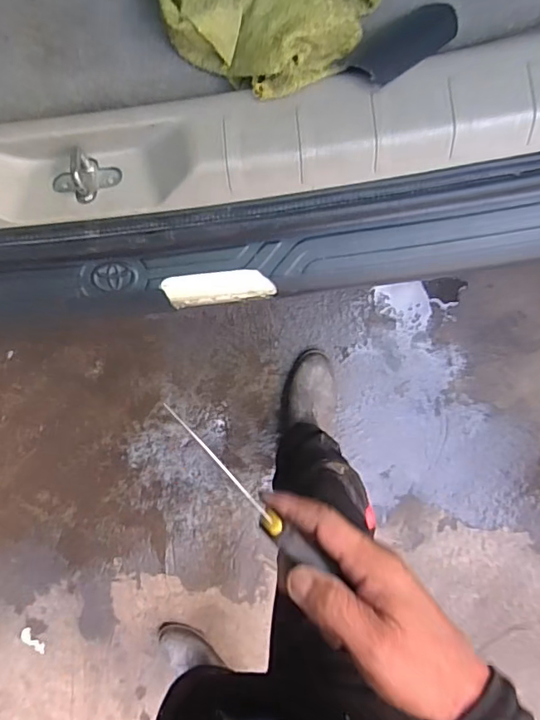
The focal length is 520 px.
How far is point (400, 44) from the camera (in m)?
0.378
